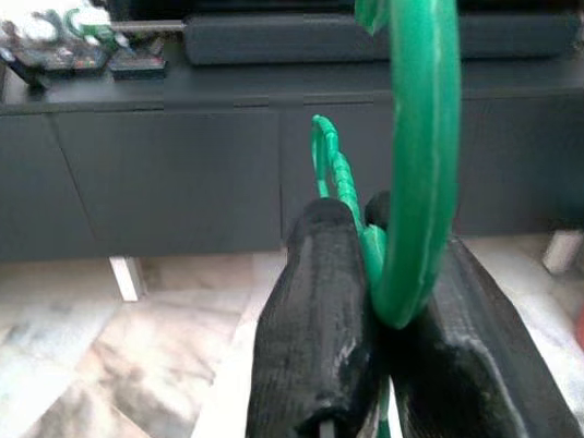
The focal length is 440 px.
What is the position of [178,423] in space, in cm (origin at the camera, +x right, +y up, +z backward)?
(-22.3, -40.4, -86.1)

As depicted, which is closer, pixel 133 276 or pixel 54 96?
pixel 54 96

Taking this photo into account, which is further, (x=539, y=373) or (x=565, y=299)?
(x=565, y=299)

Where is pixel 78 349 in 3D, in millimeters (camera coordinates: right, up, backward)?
(-484, -296, -999)

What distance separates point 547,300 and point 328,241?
3.934 feet

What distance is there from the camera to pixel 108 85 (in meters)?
0.802

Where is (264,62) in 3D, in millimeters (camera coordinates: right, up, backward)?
(-51, 305, -859)

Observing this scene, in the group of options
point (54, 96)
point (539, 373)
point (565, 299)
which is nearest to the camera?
point (539, 373)

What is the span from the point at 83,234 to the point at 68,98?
273 mm

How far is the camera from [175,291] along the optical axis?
114.3 centimetres

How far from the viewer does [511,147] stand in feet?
2.708

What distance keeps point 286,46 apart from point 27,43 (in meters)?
0.598

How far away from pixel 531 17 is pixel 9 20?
111.9 cm

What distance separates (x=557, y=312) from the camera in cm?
103.6

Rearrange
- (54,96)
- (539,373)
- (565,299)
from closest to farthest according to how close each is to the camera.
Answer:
(539,373)
(54,96)
(565,299)

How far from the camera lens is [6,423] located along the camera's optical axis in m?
0.865

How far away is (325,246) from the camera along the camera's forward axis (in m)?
0.069

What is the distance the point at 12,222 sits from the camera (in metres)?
0.873

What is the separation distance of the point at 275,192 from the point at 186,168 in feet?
0.569

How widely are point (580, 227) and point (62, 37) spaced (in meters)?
1.220

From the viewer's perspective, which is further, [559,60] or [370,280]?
[559,60]

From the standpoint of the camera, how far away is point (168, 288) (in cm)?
115.3

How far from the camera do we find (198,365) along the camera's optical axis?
3.177 feet
